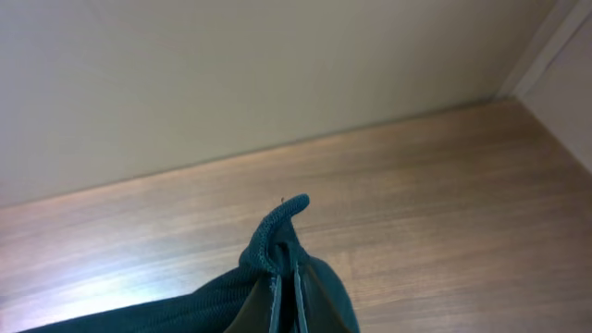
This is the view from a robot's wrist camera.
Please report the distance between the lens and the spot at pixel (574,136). Roughly 57.3 cm.
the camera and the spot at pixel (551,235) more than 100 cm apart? No.
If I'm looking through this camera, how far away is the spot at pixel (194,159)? Roughly 71.3 cm.
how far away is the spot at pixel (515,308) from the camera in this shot Roughly 45.5 cm.
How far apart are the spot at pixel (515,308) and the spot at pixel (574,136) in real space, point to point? Roughly 36.2 cm.
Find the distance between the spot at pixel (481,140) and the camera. Roughly 64.5 cm.
